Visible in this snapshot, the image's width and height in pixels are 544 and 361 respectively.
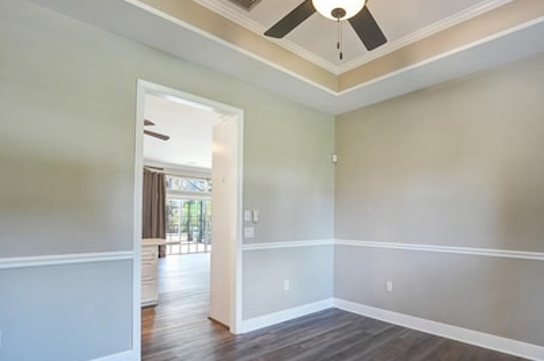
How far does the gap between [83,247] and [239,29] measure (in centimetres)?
231

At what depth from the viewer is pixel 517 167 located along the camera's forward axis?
2552mm

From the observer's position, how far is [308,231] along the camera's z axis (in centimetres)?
413

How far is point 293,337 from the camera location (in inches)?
125

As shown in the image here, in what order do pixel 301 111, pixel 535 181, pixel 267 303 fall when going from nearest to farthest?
pixel 535 181
pixel 267 303
pixel 301 111

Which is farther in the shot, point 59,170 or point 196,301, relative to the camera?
point 196,301

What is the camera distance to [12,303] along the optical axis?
2.51 m

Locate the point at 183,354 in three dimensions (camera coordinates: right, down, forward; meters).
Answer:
(-0.80, 1.68, 2.95)

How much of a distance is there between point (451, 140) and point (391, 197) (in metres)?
0.97

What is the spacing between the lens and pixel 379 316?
3.57 meters

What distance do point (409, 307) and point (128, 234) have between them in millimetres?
3054

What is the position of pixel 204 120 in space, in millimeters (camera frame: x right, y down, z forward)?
(-1096, -1013, 6066)

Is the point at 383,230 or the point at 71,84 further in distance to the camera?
the point at 383,230

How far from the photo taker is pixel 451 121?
10.3ft

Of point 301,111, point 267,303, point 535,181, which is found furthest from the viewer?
point 301,111

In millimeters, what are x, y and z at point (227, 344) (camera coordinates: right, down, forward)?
(-426, 1718, 3142)

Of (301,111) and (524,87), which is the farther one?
(301,111)

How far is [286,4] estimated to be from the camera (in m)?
2.85

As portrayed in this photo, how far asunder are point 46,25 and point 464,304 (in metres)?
4.38

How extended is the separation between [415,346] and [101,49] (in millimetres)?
3922

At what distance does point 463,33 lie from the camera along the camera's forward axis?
2.63m

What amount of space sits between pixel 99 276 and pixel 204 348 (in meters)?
1.17

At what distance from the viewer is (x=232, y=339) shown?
3.24 metres
